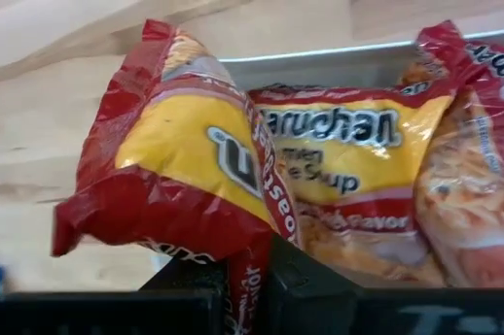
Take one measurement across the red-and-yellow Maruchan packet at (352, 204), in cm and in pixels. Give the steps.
True size: about 7.7 cm
Endpoints: (352, 88), (352, 269)
Size in pixels = 269 - 88 = 181 px
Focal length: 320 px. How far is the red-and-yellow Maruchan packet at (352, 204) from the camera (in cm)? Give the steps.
Distance from the camera = focal length * true size / size in pixels = 320 * 7.7 / 181 = 13.6 cm
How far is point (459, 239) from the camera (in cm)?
9.7
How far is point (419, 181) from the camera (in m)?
0.109
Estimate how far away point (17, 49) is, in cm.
29.7
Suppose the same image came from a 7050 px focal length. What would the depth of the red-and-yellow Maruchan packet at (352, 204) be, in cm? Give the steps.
Distance from the camera = focal length * true size / size in pixels = 7050 * 7.7 / 181 = 299.9 cm
